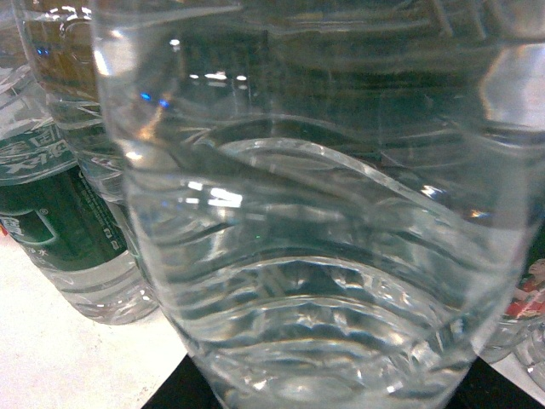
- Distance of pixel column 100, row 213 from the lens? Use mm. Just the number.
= 155
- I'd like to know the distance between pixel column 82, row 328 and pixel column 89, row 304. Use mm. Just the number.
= 31
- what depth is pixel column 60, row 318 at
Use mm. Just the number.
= 225
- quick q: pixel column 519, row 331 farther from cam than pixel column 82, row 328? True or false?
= False.
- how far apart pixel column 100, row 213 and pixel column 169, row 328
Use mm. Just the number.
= 95
